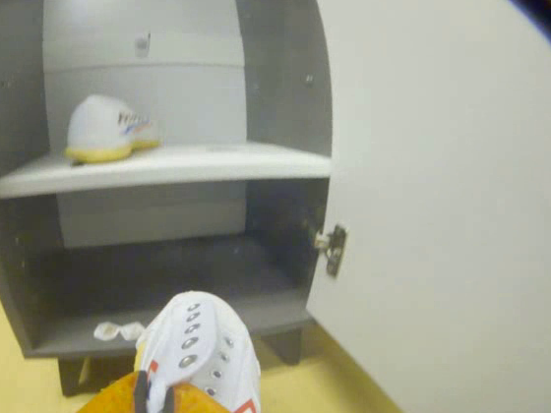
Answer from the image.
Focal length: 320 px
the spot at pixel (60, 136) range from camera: 16.8 inches
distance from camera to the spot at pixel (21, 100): 11.0 inches
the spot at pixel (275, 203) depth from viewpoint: 19.5 inches
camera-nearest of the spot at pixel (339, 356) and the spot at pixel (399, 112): the spot at pixel (399, 112)
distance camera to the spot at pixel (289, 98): 16.8 inches
